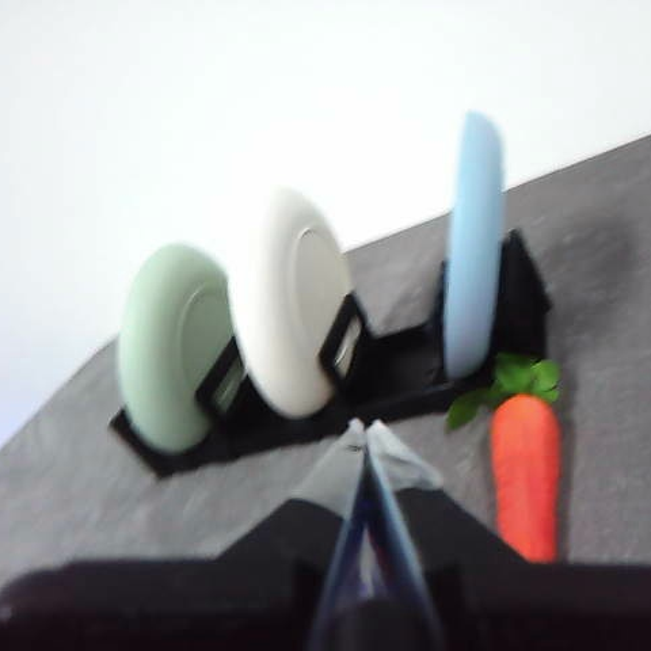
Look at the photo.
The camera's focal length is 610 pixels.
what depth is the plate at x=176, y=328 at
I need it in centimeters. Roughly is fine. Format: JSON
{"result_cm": 53}
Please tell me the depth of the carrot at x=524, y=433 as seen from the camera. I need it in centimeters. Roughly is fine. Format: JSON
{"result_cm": 37}
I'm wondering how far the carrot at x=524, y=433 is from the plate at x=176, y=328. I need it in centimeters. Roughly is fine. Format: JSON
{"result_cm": 31}
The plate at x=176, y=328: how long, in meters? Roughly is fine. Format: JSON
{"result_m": 0.18}
